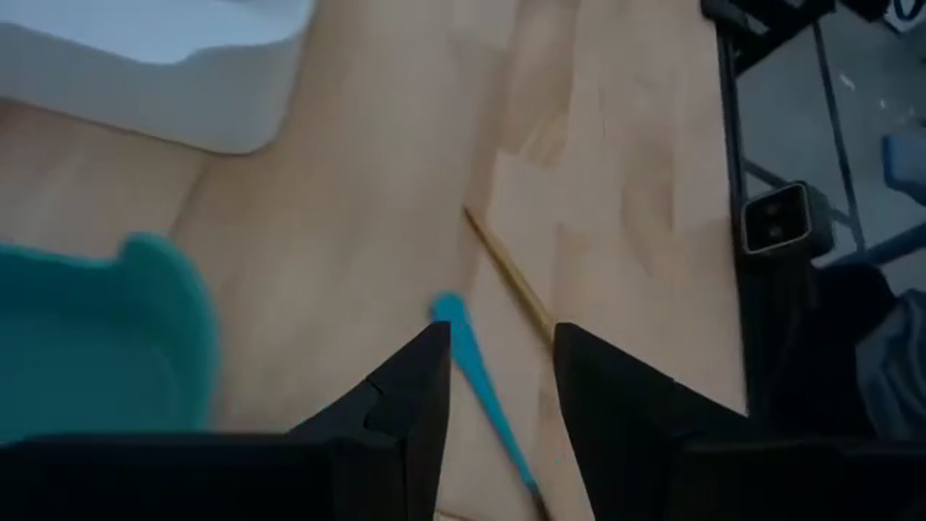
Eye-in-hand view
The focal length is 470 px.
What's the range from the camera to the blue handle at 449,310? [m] 0.233m
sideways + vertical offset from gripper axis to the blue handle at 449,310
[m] Left 0.019m, down 0.045m
